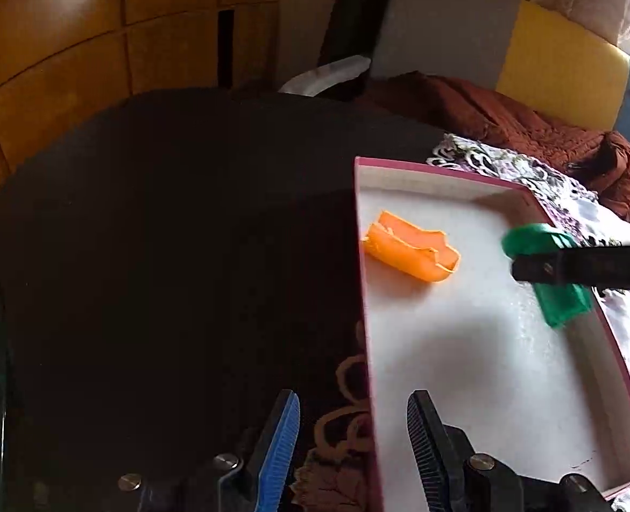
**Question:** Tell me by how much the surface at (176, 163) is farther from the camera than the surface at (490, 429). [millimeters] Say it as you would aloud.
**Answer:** two hundred one millimetres

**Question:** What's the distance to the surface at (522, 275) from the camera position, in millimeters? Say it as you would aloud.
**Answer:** one hundred seventy-eight millimetres

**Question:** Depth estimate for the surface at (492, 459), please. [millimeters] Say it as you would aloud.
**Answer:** sixty-two millimetres

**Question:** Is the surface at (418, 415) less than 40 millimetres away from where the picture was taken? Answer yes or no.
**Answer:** no

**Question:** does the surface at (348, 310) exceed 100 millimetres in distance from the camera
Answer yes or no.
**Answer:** yes

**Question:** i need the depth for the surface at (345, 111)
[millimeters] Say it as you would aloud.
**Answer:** four hundred seventy millimetres

